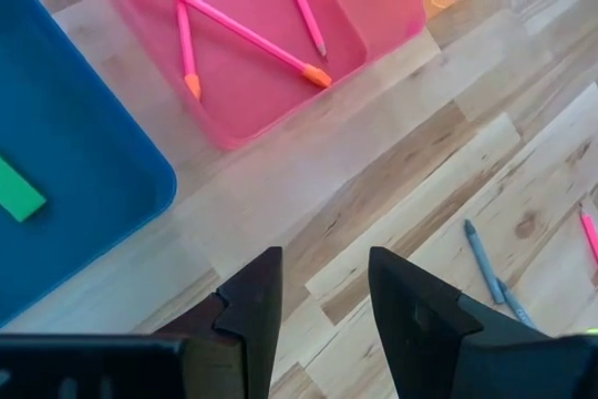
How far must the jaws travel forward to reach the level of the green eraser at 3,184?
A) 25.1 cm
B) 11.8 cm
B) 11.8 cm
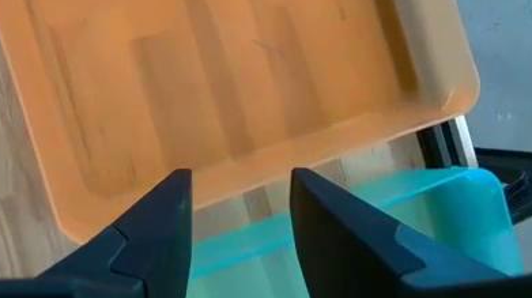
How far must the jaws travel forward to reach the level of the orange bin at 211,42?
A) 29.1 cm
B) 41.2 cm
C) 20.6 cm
C) 20.6 cm
